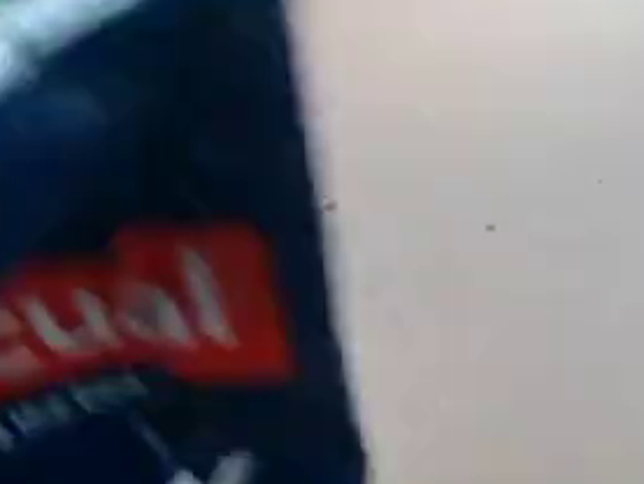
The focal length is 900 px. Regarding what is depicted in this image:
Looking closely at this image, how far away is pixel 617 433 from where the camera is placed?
0.260 m

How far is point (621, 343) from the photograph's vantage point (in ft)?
0.925

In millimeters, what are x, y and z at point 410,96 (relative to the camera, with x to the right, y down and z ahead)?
(35, -60, 376)

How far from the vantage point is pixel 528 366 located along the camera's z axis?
27.7 centimetres

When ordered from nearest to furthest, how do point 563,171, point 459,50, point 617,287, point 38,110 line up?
1. point 38,110
2. point 617,287
3. point 563,171
4. point 459,50

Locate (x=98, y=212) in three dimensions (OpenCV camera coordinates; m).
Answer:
(-0.018, -0.002, 0.072)

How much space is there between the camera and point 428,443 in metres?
0.259

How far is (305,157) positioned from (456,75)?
318 millimetres

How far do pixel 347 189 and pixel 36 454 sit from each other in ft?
0.857

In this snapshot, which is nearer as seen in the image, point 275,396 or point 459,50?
point 275,396

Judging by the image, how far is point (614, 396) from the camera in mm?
269

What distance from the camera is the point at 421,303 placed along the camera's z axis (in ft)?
0.971

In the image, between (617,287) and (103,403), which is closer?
(103,403)

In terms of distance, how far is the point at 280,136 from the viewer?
7.5 cm

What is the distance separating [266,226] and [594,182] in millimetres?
274

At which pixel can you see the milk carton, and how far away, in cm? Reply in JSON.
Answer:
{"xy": [3, 352], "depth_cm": 7.4}

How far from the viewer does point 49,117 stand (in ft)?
0.219
